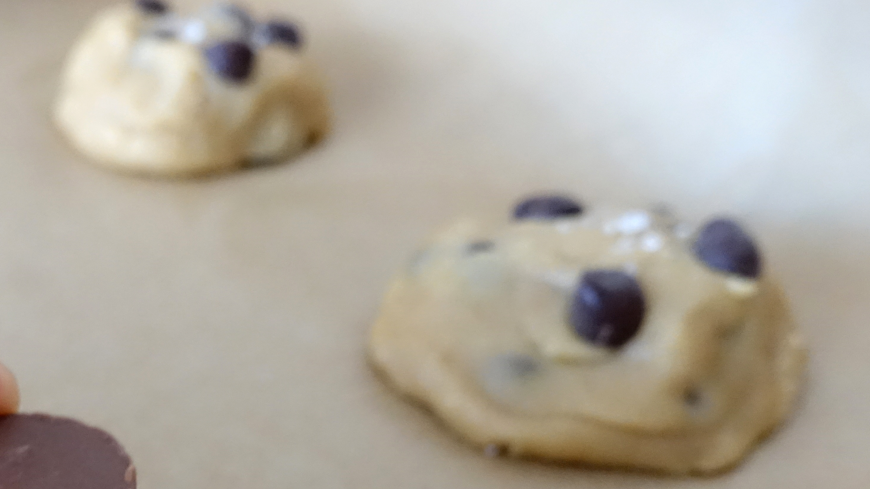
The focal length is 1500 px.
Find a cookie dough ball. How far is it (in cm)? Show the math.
Position in the image: (594, 337)
Edge pixels: (380, 315), (804, 360)
Size in pixels = √((804 - 380)² + (360 - 315)²) = 426 px
Physical size ≈ 5.6 cm
Distance = focal length · physical size / size in pixels = 1500 · 5.6 / 426 = 19.7 cm
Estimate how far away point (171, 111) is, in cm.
25.6
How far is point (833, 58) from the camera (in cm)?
24.5
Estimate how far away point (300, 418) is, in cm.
20.4
